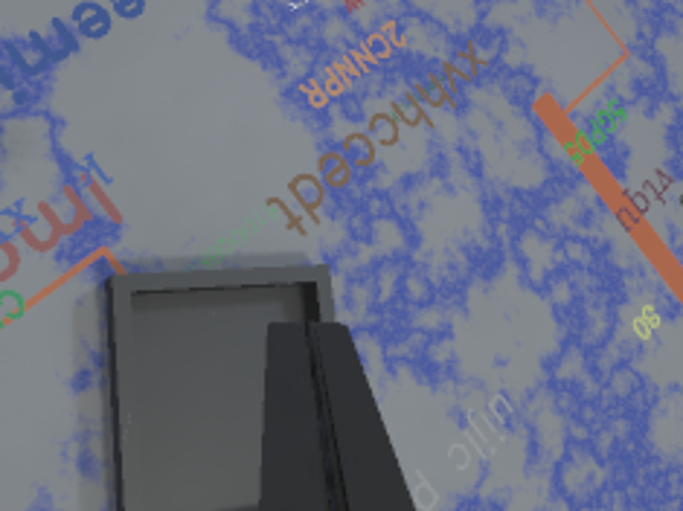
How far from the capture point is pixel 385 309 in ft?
0.973

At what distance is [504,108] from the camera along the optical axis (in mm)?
347

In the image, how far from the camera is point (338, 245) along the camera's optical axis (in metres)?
0.291

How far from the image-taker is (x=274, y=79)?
0.290 metres

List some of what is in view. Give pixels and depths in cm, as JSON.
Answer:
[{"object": "tray", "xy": [196, 402], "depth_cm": 24.9}]

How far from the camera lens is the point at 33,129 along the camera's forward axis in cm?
23.8

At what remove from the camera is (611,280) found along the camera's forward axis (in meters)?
0.358

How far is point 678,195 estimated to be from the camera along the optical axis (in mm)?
390

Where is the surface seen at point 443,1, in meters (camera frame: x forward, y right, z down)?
(0.341, 0.047, -0.124)

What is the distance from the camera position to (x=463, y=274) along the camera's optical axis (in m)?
0.318
